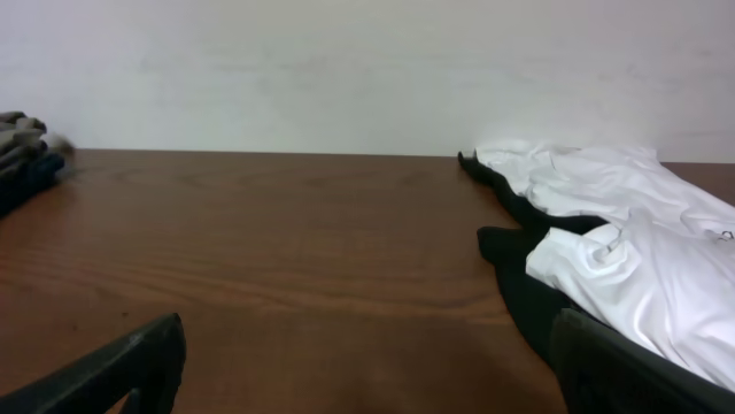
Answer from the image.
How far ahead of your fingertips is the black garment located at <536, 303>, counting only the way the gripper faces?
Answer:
189 mm
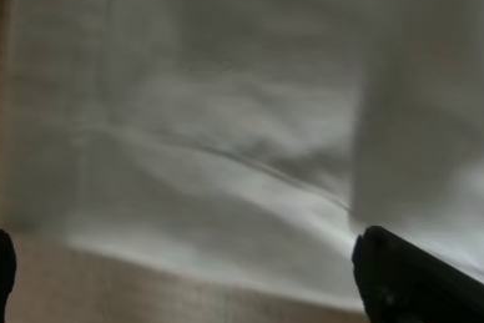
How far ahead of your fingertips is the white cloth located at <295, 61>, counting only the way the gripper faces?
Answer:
23 mm
